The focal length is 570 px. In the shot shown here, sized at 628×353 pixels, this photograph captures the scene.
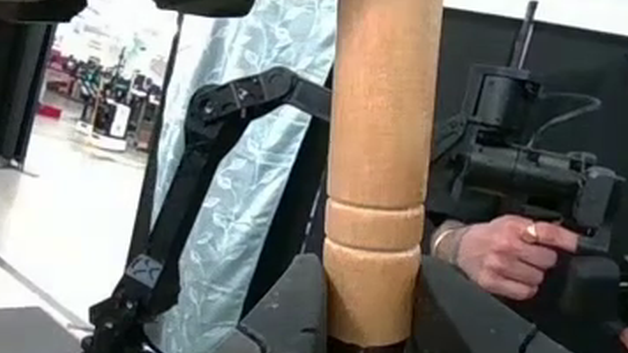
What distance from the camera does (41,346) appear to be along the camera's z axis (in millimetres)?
2452

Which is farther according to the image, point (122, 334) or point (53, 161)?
point (53, 161)

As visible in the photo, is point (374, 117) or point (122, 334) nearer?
point (374, 117)

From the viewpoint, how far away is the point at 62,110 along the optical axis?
4.147 metres

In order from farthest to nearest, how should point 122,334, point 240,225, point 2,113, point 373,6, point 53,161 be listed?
1. point 53,161
2. point 240,225
3. point 122,334
4. point 2,113
5. point 373,6

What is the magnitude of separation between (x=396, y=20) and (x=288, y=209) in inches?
83.30

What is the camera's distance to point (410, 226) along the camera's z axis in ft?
0.316

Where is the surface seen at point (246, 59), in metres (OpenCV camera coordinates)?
(-0.277, -0.475, 2.335)

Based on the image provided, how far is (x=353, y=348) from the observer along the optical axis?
0.320ft

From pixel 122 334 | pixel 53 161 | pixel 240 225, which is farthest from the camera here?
pixel 53 161

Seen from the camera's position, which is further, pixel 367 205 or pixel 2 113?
pixel 2 113

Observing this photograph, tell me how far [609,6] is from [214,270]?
1659 mm

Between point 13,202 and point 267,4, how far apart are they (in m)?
2.463

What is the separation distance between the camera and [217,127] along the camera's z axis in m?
0.739

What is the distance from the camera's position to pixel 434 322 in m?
0.077

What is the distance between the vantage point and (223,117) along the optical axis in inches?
29.10

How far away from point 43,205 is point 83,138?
57.9 cm

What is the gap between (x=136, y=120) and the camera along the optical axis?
393.9cm

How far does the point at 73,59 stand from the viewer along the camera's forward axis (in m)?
4.190

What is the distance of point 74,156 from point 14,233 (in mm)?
680

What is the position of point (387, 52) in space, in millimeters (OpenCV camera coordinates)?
(11, -19, 90)

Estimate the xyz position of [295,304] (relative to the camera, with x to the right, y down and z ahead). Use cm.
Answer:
(-0.3, 1.8, 8.2)

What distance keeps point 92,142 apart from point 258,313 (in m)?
4.230
